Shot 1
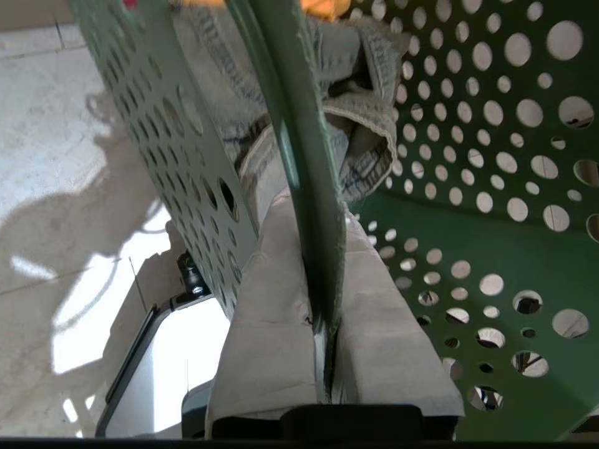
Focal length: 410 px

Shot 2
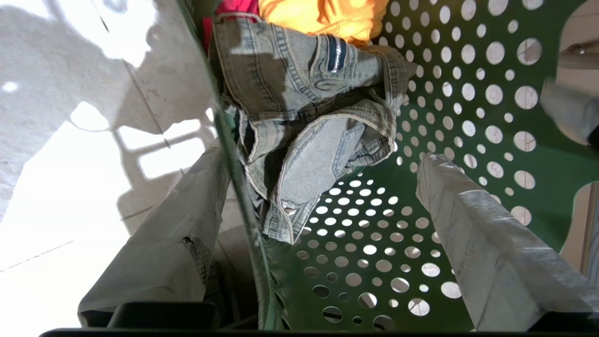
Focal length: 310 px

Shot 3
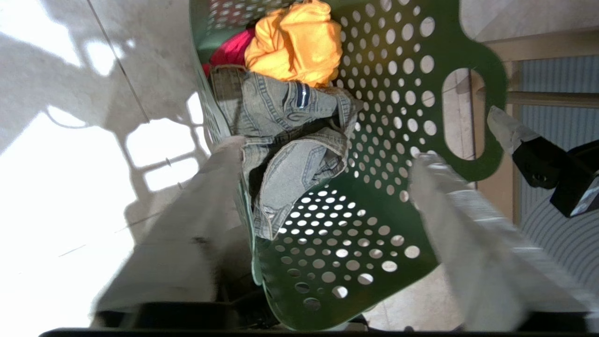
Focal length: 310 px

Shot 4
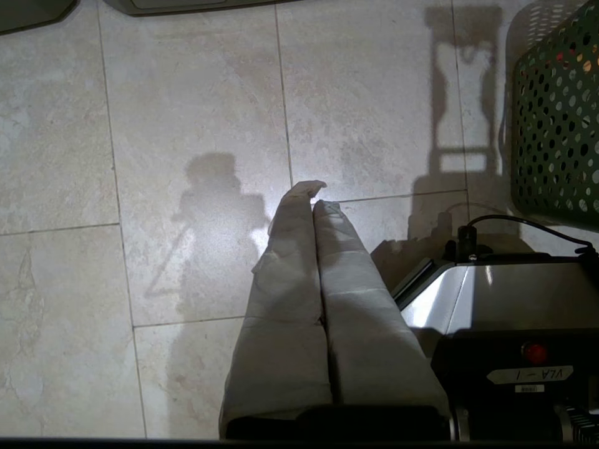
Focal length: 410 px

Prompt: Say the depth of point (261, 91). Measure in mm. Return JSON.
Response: {"answer_mm": 772}

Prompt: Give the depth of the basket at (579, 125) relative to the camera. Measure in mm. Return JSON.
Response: {"answer_mm": 594}

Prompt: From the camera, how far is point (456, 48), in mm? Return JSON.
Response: {"answer_mm": 788}

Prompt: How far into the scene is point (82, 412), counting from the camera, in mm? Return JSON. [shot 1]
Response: {"answer_mm": 635}

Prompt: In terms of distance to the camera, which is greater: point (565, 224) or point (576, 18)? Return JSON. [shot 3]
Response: {"answer": "point (565, 224)"}

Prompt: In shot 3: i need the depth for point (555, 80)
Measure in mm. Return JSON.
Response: {"answer_mm": 546}

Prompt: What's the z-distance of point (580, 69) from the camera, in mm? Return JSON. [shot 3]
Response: {"answer_mm": 510}

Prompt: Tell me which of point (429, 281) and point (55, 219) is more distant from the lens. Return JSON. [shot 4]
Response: {"answer": "point (55, 219)"}

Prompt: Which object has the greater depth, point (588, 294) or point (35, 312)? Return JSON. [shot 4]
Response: {"answer": "point (35, 312)"}

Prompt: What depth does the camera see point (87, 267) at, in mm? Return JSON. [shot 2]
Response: {"answer_mm": 482}

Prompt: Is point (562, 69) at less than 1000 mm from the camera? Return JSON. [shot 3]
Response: {"answer": true}

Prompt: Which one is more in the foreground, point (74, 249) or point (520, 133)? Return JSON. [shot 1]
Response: {"answer": "point (520, 133)"}

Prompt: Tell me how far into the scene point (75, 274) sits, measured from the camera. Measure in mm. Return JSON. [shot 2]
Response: {"answer_mm": 476}

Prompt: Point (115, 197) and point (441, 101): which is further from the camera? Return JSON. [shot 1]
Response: {"answer": "point (115, 197)"}

